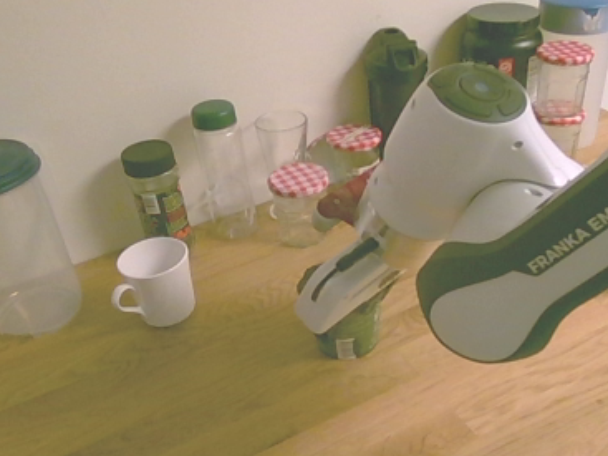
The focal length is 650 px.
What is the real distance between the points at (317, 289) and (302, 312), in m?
0.05
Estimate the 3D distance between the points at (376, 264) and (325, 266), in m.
0.05
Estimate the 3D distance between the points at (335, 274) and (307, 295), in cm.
4.8
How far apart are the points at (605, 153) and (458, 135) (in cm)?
11.9
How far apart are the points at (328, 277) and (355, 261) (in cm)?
2.8
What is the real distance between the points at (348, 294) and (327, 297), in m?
0.02
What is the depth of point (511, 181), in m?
0.48
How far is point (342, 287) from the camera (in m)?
0.55
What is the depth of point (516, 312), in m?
0.41
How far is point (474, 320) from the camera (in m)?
0.42
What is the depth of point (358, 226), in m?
0.57
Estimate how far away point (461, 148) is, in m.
0.45
